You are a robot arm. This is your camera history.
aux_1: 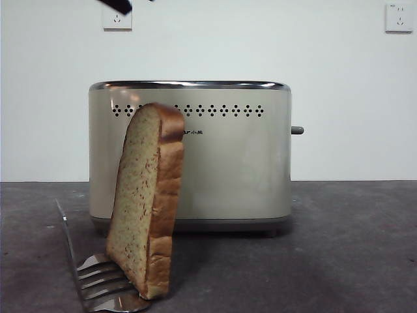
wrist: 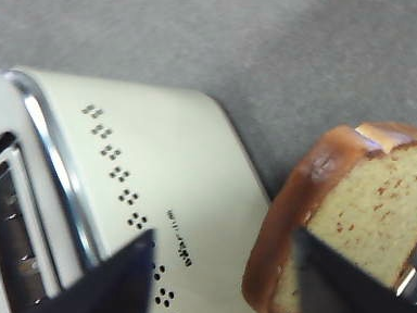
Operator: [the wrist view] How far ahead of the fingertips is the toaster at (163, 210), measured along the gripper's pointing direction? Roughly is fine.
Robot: Projected onto the approach axis, the distance from the fingertips to the toaster at (163, 210) comes to 13 cm.
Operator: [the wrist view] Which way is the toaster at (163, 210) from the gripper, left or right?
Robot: With the gripper as reference, the toaster at (163, 210) sits to the left.
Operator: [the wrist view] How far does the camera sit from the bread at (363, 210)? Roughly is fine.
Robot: In camera coordinates, the bread at (363, 210) has a depth of 23 cm.
